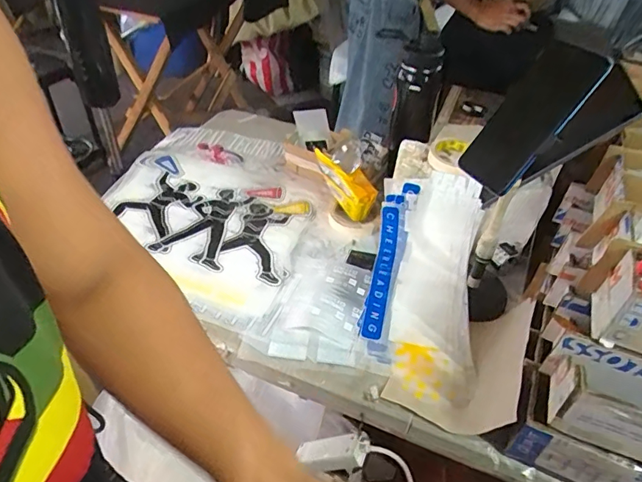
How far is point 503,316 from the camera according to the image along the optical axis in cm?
72.1

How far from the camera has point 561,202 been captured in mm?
731

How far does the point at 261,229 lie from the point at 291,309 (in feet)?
0.60

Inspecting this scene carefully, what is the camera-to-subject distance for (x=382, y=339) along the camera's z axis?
2.207ft

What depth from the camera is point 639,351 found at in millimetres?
467

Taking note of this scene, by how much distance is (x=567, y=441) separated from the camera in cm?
49.8

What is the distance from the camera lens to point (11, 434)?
0.21 metres

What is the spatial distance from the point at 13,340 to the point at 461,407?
1.711 ft

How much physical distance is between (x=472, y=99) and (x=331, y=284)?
0.88 meters

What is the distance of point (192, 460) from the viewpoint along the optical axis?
1.137ft

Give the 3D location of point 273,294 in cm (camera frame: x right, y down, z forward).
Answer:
(-7.2, 8.1, 73.6)

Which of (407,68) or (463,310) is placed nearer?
(463,310)

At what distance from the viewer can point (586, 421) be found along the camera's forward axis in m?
0.47

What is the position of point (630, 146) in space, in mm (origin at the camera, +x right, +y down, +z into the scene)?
(407, -124, 639)

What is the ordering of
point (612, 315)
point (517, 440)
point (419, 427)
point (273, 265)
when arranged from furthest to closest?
point (273, 265) > point (419, 427) > point (517, 440) > point (612, 315)

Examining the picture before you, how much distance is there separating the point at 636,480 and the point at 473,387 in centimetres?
18.9

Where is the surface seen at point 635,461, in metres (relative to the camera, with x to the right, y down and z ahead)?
(0.307, 0.215, 0.475)

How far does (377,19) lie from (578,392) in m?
1.42

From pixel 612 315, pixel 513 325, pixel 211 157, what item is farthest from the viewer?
pixel 211 157

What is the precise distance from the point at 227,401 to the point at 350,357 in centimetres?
33.5

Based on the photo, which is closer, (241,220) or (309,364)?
(309,364)

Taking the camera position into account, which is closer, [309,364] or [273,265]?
[309,364]

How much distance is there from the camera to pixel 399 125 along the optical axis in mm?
1026
